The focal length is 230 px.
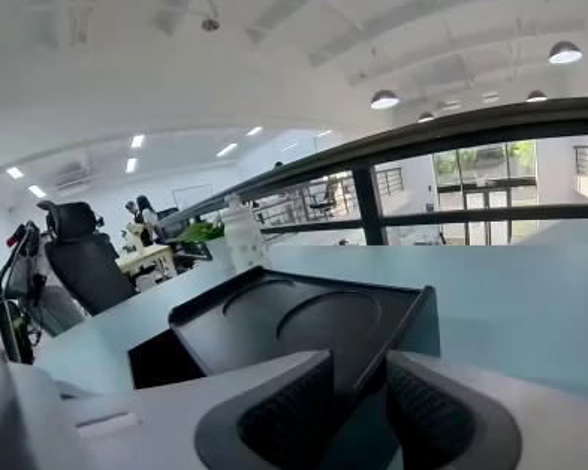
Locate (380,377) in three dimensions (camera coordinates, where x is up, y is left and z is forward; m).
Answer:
(-0.077, -0.043, 0.102)

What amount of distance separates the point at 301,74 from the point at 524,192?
224.68 inches

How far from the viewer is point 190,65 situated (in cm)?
283.0

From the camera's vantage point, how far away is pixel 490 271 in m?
0.278

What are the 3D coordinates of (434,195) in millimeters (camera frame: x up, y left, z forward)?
(1133, -3790, 5331)

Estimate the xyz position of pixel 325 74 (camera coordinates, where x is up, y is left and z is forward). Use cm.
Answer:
(353.5, -51.7, 437.2)

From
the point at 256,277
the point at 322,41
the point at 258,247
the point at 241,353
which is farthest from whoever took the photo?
the point at 322,41

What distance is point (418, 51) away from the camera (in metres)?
3.464

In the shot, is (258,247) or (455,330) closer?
(455,330)

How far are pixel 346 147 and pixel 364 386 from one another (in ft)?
1.993

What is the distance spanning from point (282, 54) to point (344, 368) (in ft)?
16.291

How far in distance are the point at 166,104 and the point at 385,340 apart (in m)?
3.680

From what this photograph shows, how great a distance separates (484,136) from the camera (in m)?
0.342

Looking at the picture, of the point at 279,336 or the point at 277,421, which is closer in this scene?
the point at 277,421

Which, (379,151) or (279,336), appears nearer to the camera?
(279,336)

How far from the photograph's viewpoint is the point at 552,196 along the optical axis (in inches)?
111.74

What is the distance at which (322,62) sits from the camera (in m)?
4.116

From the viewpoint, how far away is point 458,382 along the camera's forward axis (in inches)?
2.15

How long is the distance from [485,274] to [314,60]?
209.81 inches

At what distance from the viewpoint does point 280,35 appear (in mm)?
3296

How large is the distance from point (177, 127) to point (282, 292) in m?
3.499

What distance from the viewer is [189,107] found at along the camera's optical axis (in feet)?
9.727

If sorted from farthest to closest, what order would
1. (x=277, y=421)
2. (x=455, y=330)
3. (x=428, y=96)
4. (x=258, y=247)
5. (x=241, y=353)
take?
(x=428, y=96) > (x=258, y=247) > (x=455, y=330) > (x=241, y=353) > (x=277, y=421)
